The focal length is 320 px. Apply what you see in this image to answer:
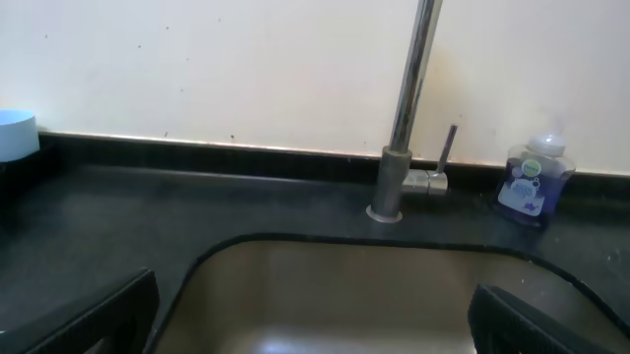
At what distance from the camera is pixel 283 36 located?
17.12 inches

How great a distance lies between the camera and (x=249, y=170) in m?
0.506

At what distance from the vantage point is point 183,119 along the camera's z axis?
1.591 feet

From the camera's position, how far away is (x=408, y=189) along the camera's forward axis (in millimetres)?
407

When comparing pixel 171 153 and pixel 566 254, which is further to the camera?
pixel 171 153

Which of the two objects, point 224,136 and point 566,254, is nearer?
point 566,254

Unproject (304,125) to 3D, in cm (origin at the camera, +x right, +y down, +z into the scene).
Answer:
(-1.3, -8.3, 48.8)

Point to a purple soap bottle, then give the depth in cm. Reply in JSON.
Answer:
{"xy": [534, 182], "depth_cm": 42.8}

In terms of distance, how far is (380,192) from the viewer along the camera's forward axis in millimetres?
414

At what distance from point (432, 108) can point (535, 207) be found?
197mm

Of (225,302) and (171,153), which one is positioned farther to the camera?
(171,153)

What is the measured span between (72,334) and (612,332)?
0.444 metres

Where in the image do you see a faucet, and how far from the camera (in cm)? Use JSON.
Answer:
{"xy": [409, 108], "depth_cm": 36.3}

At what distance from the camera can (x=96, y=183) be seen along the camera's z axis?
0.464 m

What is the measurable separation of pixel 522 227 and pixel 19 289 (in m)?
0.584

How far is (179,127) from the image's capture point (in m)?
0.490

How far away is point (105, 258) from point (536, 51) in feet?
1.987

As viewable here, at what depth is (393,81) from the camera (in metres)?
0.460

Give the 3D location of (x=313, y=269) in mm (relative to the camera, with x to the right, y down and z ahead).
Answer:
(0, 112, 404)
